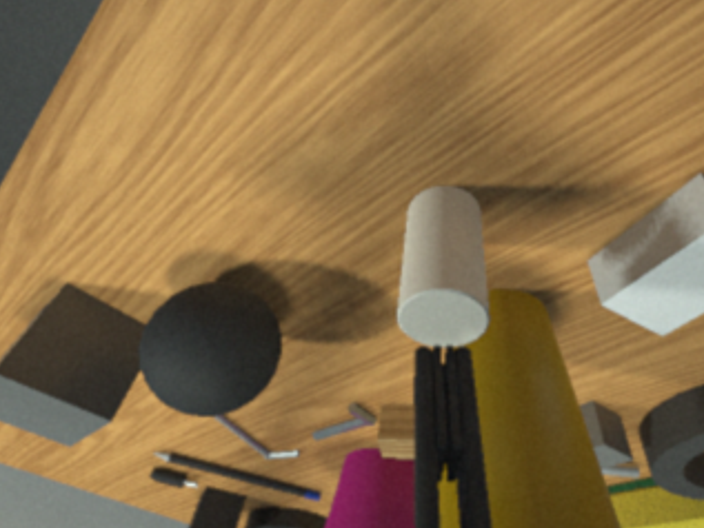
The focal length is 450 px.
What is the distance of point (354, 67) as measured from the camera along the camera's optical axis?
13.6 cm

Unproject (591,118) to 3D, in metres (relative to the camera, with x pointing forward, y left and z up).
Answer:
(0.133, -0.076, 0.046)

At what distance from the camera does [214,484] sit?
0.42 m

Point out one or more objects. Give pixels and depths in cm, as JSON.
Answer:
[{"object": "cylinder", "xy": [443, 269], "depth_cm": 13.0}, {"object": "block", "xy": [687, 258], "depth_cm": 13.6}, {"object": "hex key", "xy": [347, 422], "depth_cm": 29.4}, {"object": "ball", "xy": [209, 349], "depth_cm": 17.7}, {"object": "cup", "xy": [536, 466], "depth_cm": 13.2}, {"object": "cube", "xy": [607, 433], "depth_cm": 23.2}]

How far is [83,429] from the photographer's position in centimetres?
23.2

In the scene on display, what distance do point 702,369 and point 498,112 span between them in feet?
0.59

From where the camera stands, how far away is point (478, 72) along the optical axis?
0.426 feet

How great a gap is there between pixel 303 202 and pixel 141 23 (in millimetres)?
74

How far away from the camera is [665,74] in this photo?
120 millimetres

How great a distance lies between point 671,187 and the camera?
0.14 m

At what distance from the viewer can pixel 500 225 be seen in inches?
6.62

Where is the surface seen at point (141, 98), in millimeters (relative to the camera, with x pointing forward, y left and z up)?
(157, 67, 55)

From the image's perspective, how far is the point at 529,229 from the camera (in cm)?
16.7
